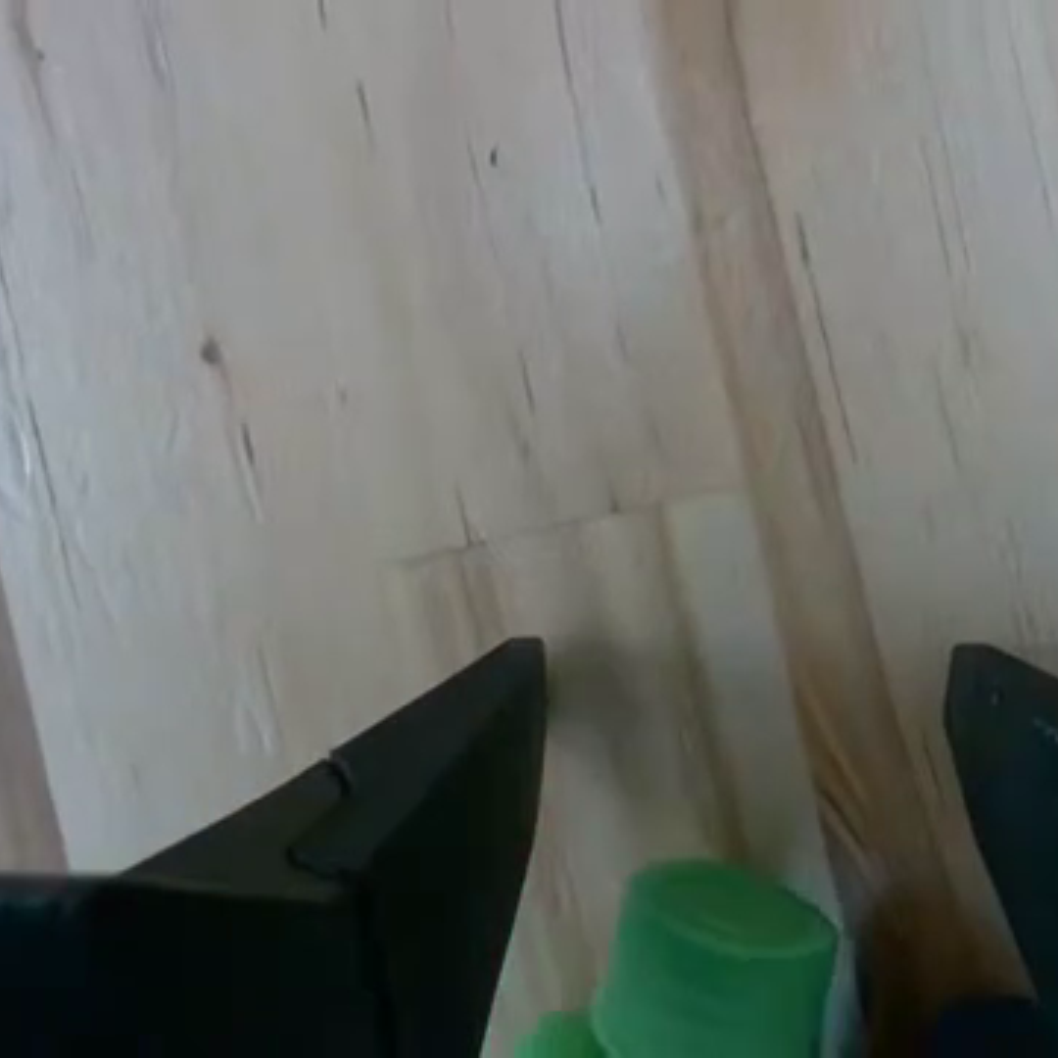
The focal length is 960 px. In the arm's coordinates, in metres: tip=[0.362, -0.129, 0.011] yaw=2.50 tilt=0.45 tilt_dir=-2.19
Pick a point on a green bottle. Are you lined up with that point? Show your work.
Green bottle: pixel (709, 956)
Where the gripper would land: (748, 702)
Gap right in the picture ≈ -0.006 m
Gap up in the picture ≈ -0.024 m
Picture right, in the arm's axes = (cos(yaw), sin(yaw)) = (cos(2.50), sin(2.50)) = (-0.801, 0.598)
Picture up, in the arm's axes = (-sin(yaw), cos(yaw)) = (-0.598, -0.801)
Move = gap right × picture right + gap up × picture up = -0.006 × (-0.801, 0.598) + (-0.024) × (-0.598, -0.801) = (0.019, 0.016) m
Goal = tip + move = (0.362, -0.129) + (0.019, 0.016) = (0.381, -0.113) m
Distance to move = √(0.019² + 0.016²) = 0.025 m
Lined up (within 0.02 m)? 0.025 ≥ 0.02, so no
